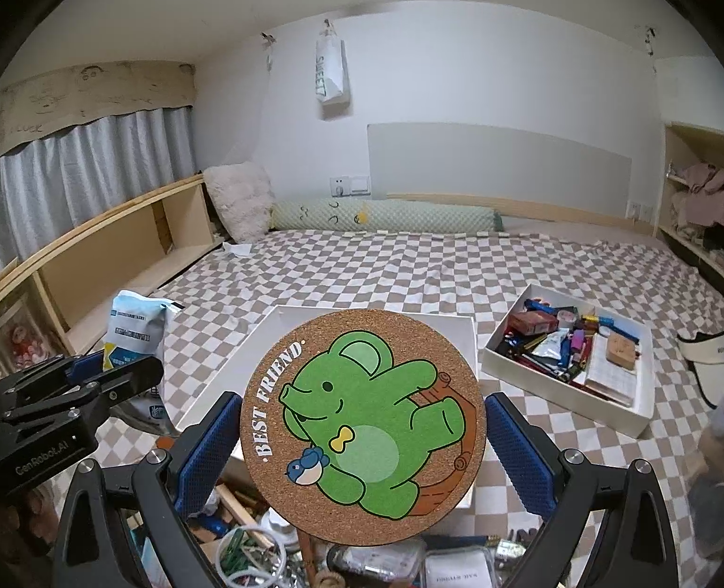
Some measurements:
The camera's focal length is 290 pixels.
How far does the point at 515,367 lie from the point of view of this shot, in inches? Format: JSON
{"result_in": 15.2}
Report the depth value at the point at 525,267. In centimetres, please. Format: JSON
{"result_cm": 72.5}
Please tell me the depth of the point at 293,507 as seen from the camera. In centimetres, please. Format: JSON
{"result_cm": 8.2}
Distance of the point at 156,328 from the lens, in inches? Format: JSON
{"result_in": 5.4}
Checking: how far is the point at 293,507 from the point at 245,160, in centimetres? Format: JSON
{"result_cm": 139.4}
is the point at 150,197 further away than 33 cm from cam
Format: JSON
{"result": true}
